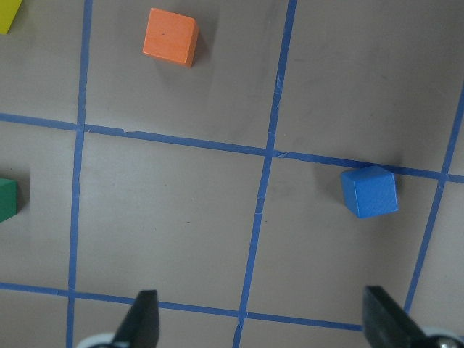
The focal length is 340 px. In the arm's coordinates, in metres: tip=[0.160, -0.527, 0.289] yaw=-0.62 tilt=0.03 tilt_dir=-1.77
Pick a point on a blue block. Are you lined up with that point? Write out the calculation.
Blue block: pixel (370, 188)
Going straight down, the gripper lands at: (240, 186)
Gap right in the image ~ 0.153 m
Gap up in the image ~ 0.002 m
Image right, in the arm's axes = (cos(yaw), sin(yaw)) = (cos(-0.62), sin(-0.62)) = (0.814, -0.581)
Image up, in the arm's axes = (-sin(yaw), cos(yaw)) = (0.581, 0.814)
Move = gap right * image right + gap up * image up = 0.153 * (0.814, -0.581) + 0.002 * (0.581, 0.814) = (0.126, -0.087) m
Goal = tip + move = (0.160, -0.527) + (0.126, -0.087) = (0.286, -0.614) m
Distance to move = sqrt(0.126**2 + (-0.087)**2) = 0.153 m
Lined up (within 0.02 m)? 0.153 >= 0.02, so no
